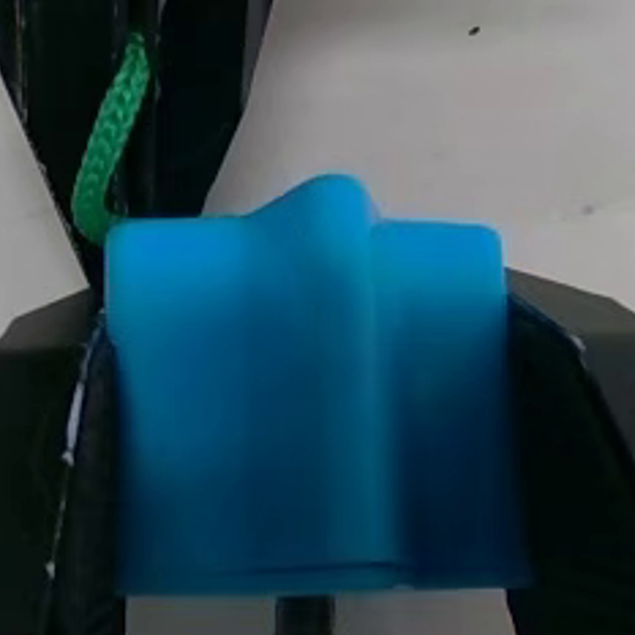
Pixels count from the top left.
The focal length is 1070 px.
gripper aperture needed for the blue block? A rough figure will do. 3 cm
